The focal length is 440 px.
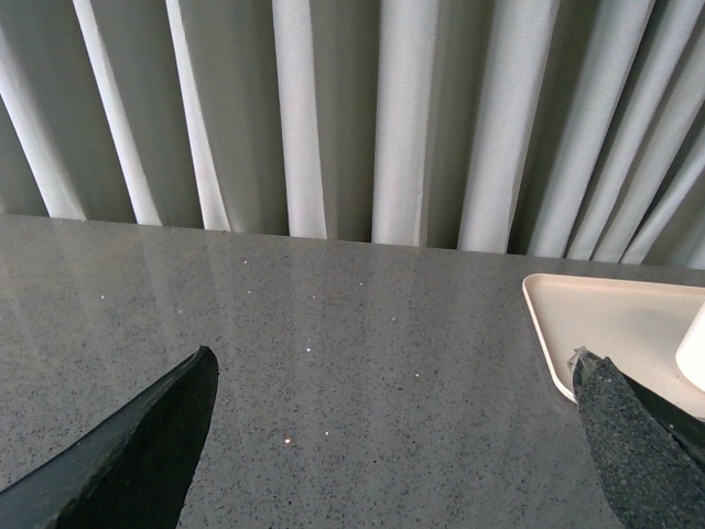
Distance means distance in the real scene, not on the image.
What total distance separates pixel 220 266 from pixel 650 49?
0.57m

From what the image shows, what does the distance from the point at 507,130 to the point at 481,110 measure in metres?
0.04

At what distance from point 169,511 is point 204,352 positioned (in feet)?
0.10

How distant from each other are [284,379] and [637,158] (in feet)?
1.65

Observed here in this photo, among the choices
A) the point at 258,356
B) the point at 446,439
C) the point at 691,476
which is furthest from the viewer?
the point at 258,356

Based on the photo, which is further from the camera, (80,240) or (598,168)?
(80,240)

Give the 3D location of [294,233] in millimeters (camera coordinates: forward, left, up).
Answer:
(692, 89, 60)

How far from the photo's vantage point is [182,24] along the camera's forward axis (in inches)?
19.74

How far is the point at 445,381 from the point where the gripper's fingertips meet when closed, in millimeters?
348

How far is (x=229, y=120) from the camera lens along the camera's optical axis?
1.950 feet

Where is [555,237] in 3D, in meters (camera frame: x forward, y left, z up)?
(0.629, -0.294, 0.048)

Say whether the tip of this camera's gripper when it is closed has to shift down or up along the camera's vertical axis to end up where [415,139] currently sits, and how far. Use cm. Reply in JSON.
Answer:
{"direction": "up", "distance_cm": 19.1}

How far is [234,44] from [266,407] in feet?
1.45

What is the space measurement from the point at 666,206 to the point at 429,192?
1.031ft

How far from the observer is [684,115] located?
1.644 ft

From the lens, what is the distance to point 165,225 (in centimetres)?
71.2

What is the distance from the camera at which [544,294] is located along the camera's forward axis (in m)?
0.56

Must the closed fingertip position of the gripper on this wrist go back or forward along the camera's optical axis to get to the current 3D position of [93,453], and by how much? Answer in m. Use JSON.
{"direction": "back", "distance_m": 0.036}

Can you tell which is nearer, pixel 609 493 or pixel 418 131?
pixel 609 493

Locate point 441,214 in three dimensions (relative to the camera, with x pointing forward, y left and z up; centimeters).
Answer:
(66.3, -13.5, 8.5)

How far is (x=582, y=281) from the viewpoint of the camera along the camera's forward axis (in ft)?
1.89

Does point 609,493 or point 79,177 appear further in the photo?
point 79,177

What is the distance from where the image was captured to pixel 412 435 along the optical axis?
37.4 centimetres

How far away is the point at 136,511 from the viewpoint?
0.229 feet

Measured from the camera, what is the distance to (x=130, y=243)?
2.167 ft

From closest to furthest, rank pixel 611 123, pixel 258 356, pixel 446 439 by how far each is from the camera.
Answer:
pixel 446 439 < pixel 258 356 < pixel 611 123

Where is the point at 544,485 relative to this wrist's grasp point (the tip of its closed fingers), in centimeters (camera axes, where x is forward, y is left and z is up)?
(23.6, -14.1, -14.5)
